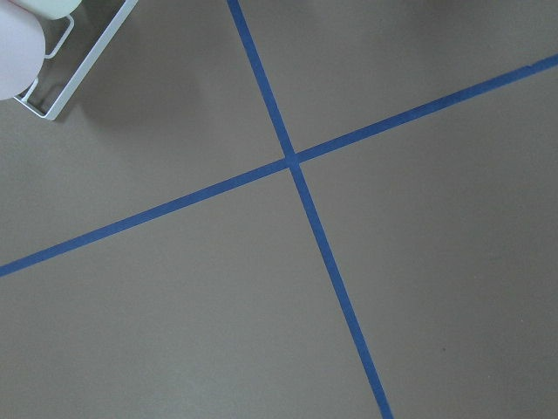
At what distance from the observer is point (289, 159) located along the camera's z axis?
1.250 feet

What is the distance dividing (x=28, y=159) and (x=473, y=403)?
0.487 m

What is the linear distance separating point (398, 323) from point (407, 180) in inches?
5.30

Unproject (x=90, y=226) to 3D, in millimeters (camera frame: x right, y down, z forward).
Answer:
(-184, 14, 394)

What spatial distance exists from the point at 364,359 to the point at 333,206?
14.8cm

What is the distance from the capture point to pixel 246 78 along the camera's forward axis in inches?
14.95

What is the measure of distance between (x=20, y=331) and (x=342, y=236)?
0.332 m

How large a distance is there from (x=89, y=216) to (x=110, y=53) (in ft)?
0.513

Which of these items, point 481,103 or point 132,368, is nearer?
point 481,103

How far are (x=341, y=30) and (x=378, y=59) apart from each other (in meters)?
0.044

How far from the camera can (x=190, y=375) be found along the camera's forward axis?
0.395 meters

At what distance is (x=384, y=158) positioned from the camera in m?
0.377

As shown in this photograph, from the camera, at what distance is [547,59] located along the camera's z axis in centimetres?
36.5

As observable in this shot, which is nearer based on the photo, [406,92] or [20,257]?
[406,92]

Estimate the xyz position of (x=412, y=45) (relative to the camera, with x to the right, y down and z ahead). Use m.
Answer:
(0.122, -0.152, 0.371)

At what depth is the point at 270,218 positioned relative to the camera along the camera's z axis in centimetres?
38.4

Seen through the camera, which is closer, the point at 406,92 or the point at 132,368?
the point at 406,92

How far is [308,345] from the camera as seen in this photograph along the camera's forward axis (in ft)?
1.272

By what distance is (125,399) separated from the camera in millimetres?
400

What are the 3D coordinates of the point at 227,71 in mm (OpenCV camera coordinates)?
(-49, -132, 380)

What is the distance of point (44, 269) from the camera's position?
0.398m
